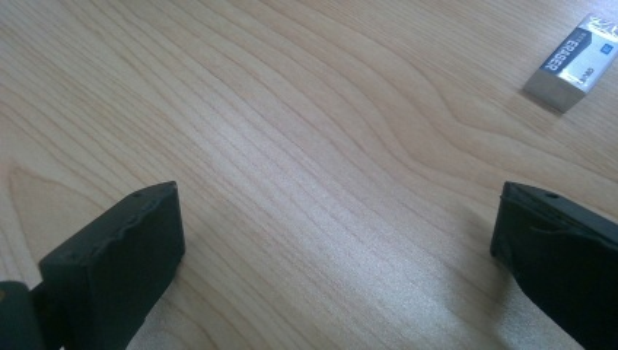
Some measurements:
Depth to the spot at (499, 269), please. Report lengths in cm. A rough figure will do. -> 9cm from the camera.
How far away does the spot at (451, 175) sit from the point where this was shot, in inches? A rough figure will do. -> Depth: 4in.
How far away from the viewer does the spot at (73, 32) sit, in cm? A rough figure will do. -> That's 14cm.
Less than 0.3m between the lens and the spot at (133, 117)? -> Yes
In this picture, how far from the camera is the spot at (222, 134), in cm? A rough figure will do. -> Roughly 12cm from the viewpoint.
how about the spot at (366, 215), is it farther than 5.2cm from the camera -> Yes
